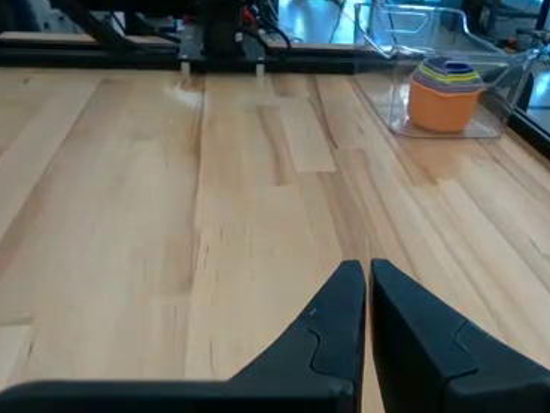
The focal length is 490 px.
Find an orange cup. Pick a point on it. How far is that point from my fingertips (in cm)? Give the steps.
Where the fingertips would meet: at (372, 277), depth ≈ 10.9 cm
Orange cup: at (438, 111), depth ≈ 56.8 cm
Forward = object depth − fingertip depth = 56.8 − 10.9 = 45.9 cm
Right of the fingertips ≈ 12.3 cm
Down from the fingertips ≈ -11.7 cm
Total distance = √(forward² + right² + down²) = √(45.9² + 12.3² + (-11.7)²) = 48.9 cm
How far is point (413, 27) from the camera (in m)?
0.741
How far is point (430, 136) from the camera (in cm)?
58.4
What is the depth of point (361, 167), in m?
0.504
